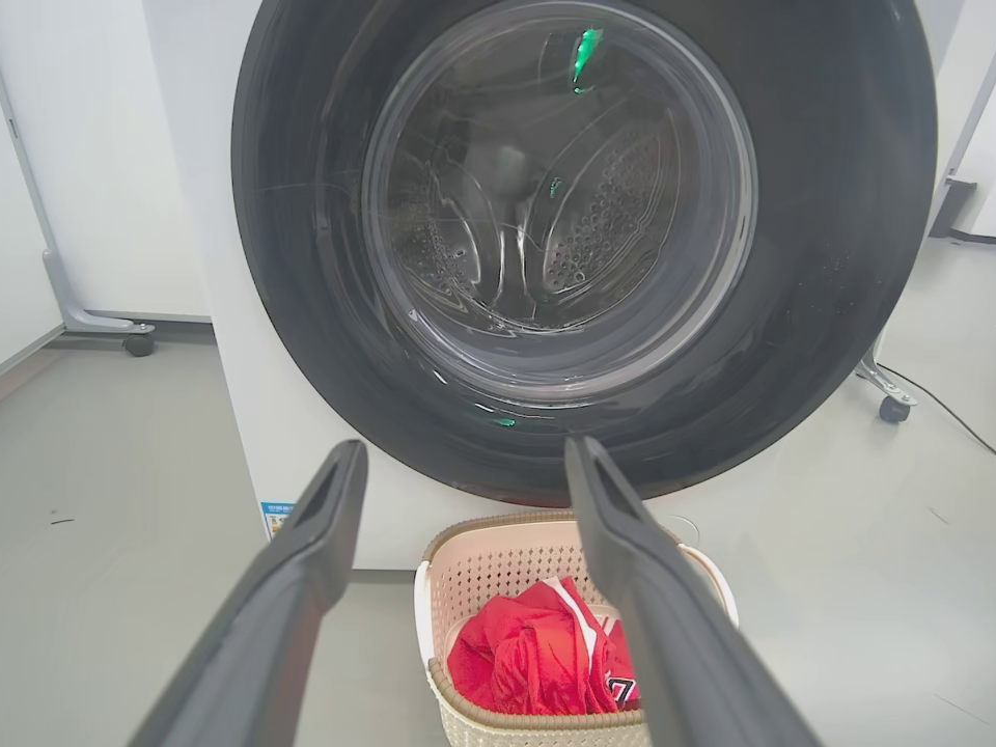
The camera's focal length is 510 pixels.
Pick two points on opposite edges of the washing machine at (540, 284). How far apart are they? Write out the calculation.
Actual size ≈ 49.8 cm
Opposite edges: (208, 284), (903, 284)
Size in pixels = 903 - 208 = 695 px
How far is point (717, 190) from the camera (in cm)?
37.9
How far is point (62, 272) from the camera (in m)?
0.911
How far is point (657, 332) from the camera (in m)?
0.439
